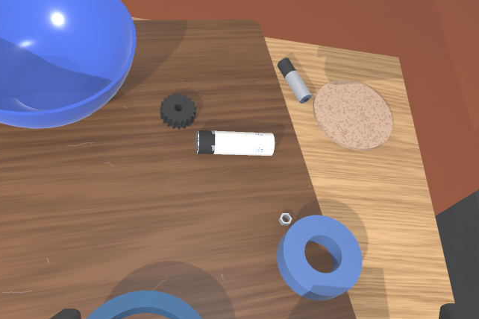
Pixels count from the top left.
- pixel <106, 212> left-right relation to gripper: Left.
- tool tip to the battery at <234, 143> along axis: 26 cm.
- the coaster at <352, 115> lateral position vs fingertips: 12 cm to the right.
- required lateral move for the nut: Right.
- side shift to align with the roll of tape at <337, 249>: 8 cm to the right.
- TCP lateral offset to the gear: 5 cm to the left.
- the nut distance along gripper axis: 24 cm.
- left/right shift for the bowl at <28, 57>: 19 cm to the left.
